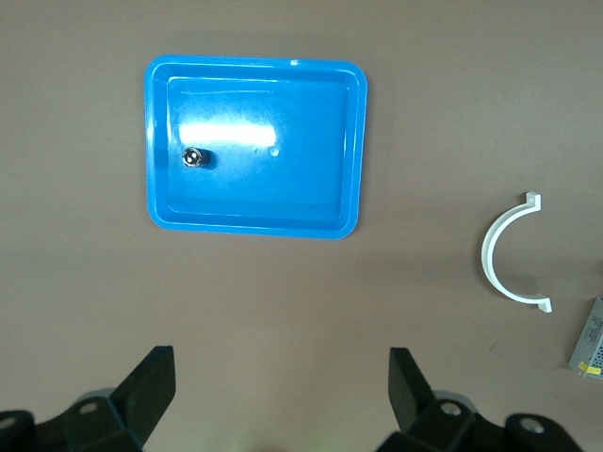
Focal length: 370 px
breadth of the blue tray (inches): 13.1
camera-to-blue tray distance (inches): 22.9
